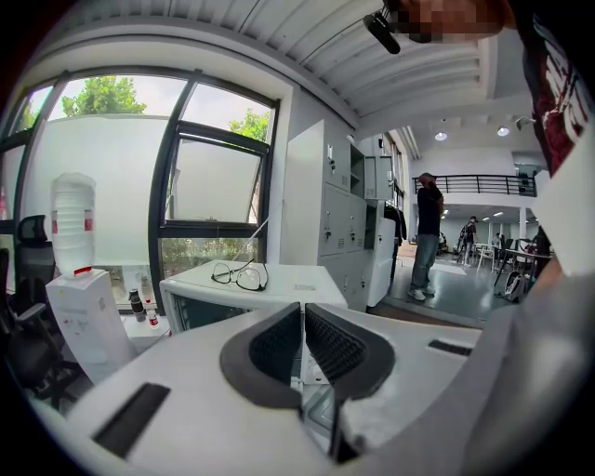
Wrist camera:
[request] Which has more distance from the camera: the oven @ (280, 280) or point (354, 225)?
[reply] Point (354, 225) sits farther back.
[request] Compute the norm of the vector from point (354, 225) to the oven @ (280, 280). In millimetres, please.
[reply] It comes to 879 millimetres.
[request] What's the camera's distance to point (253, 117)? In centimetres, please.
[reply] 120 centimetres.
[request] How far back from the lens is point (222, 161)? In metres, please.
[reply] The depth is 1.12 metres.
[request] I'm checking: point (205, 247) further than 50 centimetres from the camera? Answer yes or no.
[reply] Yes.
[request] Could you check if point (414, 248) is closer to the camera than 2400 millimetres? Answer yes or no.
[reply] No.
